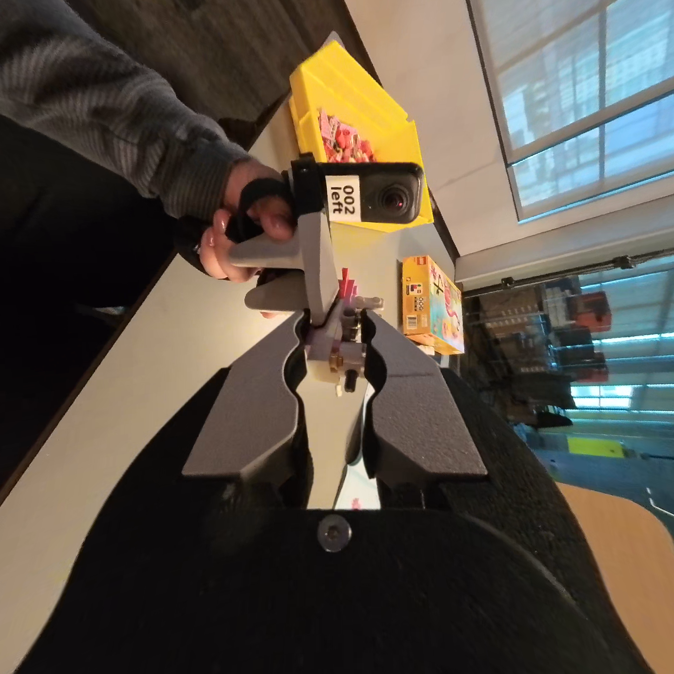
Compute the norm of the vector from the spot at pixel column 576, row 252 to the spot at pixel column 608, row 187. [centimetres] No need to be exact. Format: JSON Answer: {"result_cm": 65}
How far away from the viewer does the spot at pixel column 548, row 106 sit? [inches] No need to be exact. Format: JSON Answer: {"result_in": 93}
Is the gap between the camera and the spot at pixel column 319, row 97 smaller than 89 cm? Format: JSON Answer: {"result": true}
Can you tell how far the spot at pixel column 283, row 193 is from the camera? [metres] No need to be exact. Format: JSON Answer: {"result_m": 0.16}
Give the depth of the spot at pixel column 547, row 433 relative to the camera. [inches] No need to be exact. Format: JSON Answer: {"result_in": 184}
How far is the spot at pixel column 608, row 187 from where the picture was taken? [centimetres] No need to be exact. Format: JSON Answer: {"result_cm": 278}
